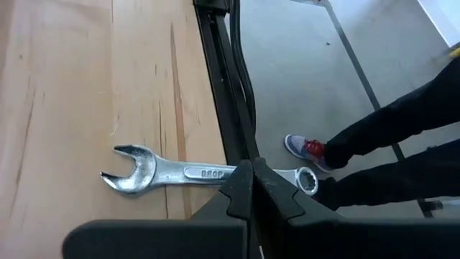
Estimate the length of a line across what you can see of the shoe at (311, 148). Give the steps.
Actual span ≈ 10.0 cm
Edges: (306, 159), (316, 140)
Span in the image = √((316 − 306)² + (159 − 140)²) = 21 px
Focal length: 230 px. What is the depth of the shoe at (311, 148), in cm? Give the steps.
Distance = focal length × actual span / span in the image = 230 × 10.0 / 21 = 109.5 cm
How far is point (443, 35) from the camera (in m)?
2.262
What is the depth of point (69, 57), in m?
0.116
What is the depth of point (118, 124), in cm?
11.1
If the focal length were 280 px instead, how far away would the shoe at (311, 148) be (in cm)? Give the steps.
Distance = focal length × actual span / span in the image = 280 × 10.0 / 21 = 133.3 cm
